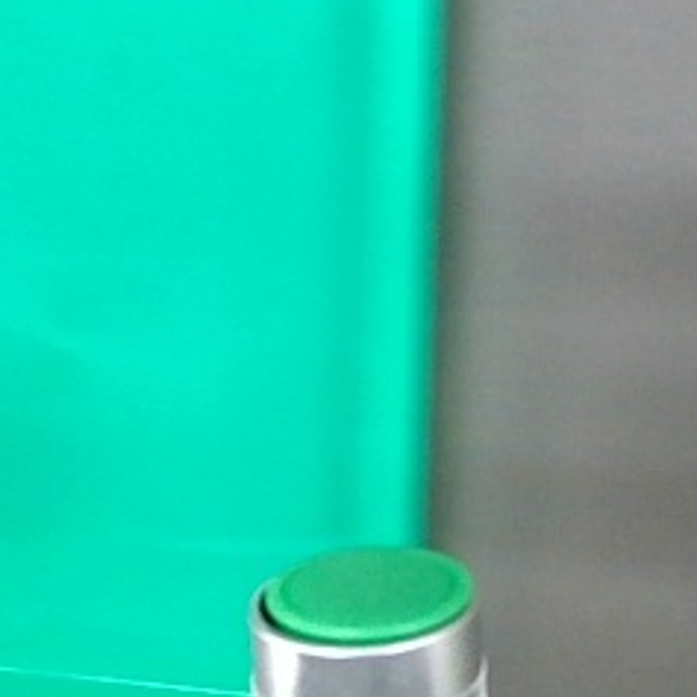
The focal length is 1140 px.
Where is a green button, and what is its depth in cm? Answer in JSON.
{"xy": [357, 595], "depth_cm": 13.9}
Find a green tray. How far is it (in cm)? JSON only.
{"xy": [24, 116], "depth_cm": 37.4}
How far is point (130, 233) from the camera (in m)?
0.38
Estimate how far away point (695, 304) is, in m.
0.37
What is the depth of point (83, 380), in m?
0.41
